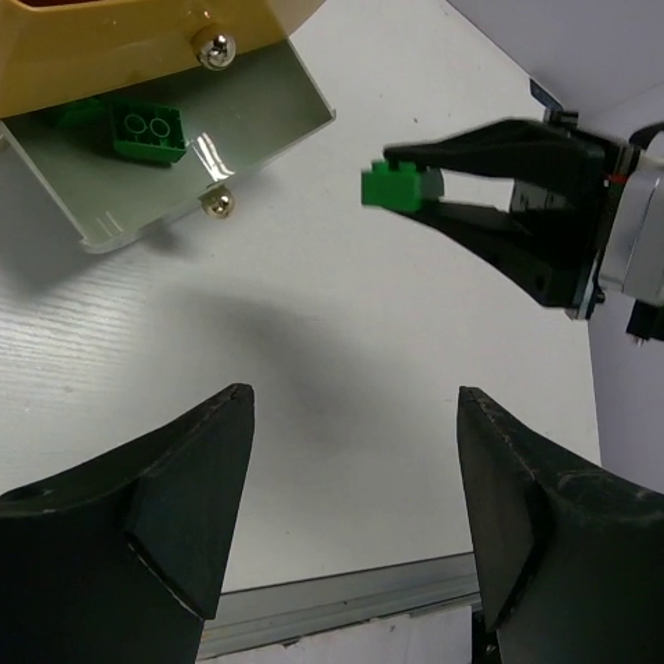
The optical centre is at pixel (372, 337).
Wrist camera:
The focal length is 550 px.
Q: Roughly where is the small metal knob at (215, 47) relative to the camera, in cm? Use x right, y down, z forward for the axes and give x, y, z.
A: -8.3, -15.3, 28.5
